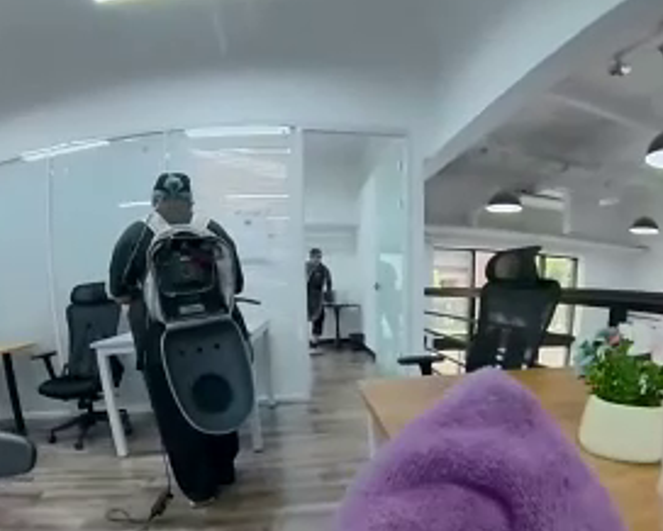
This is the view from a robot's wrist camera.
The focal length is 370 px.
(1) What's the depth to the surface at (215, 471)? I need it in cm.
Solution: About 158.6 centimeters.
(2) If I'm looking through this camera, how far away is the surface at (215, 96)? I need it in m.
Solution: About 3.186 meters.
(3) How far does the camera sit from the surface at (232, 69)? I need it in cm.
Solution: About 318.9 centimeters.
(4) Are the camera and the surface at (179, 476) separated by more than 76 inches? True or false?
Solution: False.
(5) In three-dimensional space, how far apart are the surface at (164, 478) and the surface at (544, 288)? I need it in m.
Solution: About 2.162 meters.
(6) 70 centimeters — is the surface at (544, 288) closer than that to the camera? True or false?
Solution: False.
